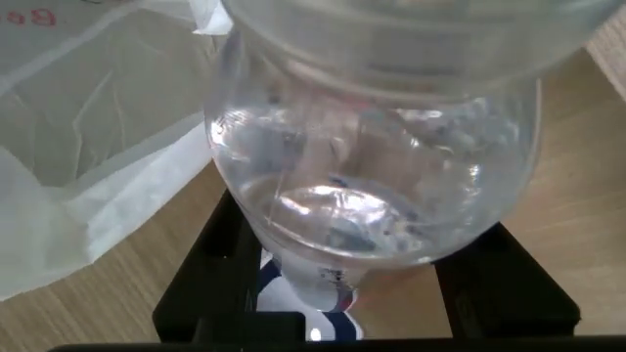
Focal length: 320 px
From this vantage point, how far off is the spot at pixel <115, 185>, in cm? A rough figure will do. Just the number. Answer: 22
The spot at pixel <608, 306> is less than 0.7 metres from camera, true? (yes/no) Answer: yes
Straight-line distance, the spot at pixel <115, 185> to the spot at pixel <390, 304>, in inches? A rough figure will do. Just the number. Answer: 11
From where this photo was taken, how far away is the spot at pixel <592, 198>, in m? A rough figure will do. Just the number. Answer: 0.31
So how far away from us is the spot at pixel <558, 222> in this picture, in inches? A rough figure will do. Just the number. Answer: 14
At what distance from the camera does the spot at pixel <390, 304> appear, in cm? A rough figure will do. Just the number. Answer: 35
